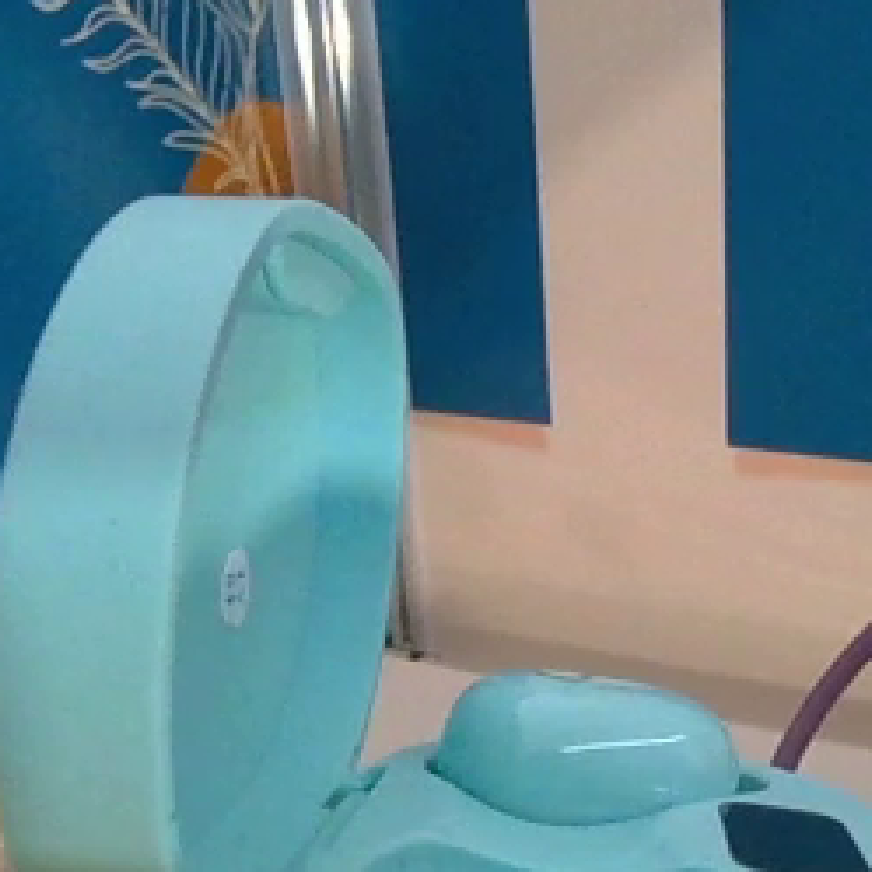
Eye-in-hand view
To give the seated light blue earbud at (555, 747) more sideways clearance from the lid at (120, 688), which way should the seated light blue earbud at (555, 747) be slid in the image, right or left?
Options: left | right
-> right
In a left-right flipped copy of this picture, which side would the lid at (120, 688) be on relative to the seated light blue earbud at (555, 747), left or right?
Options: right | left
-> right
